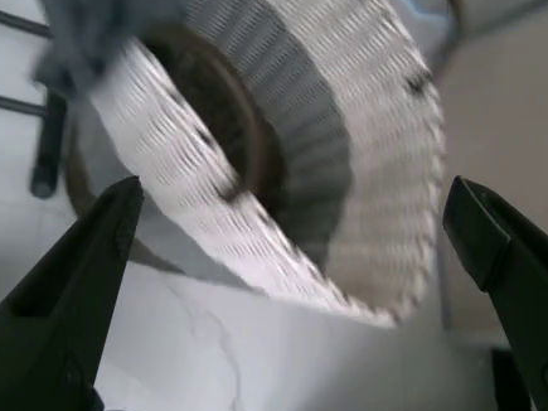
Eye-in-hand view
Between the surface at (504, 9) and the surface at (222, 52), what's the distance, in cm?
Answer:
100.1
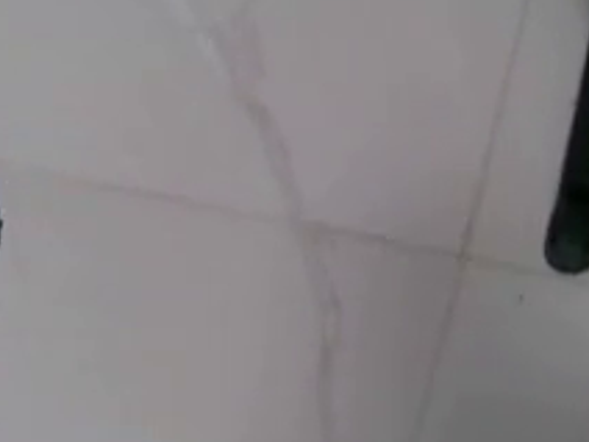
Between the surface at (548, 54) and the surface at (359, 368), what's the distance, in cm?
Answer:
31.6
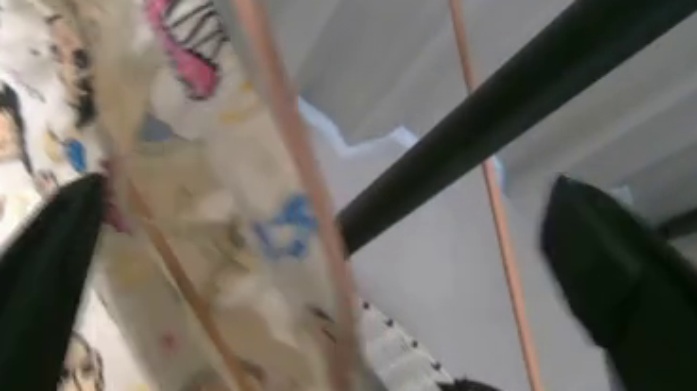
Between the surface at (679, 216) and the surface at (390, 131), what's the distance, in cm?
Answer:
71.4
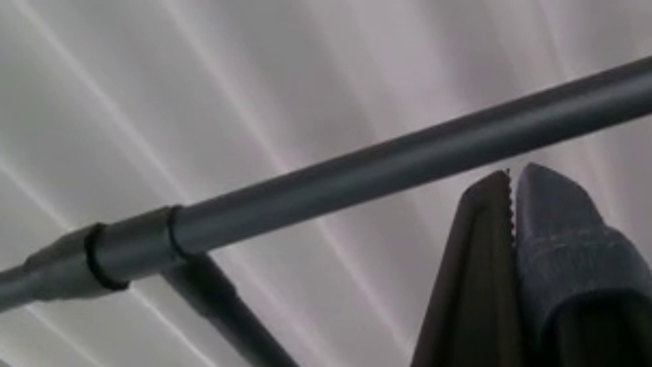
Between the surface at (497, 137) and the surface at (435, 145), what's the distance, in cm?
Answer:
2.9
